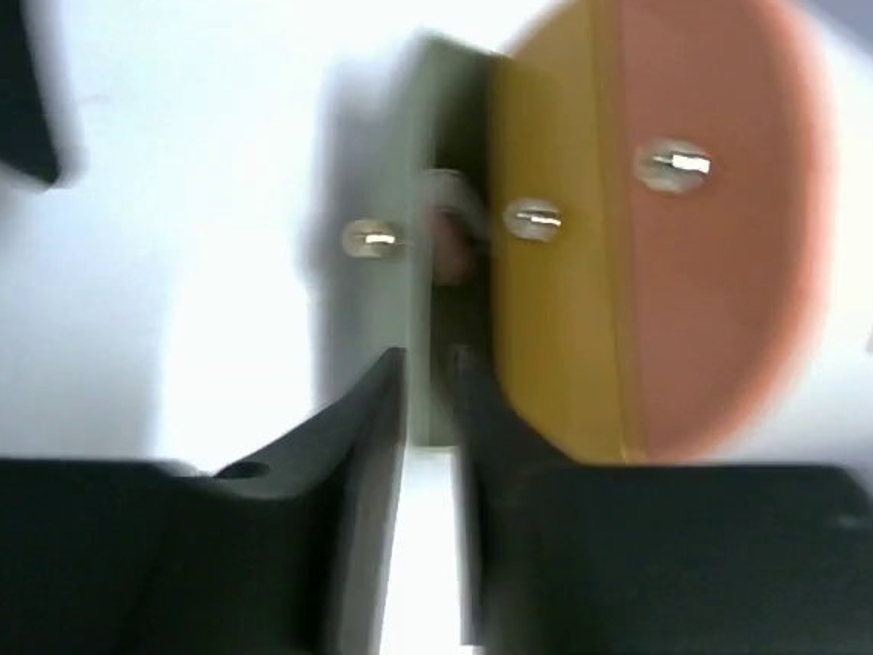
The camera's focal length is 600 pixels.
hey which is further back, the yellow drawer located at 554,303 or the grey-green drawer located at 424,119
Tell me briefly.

Probably the grey-green drawer.

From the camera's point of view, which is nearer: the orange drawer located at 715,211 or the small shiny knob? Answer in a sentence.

I'd say the orange drawer.

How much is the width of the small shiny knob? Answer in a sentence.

It measures about 0.021 m.

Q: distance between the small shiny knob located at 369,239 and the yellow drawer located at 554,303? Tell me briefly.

approx 0.105 m

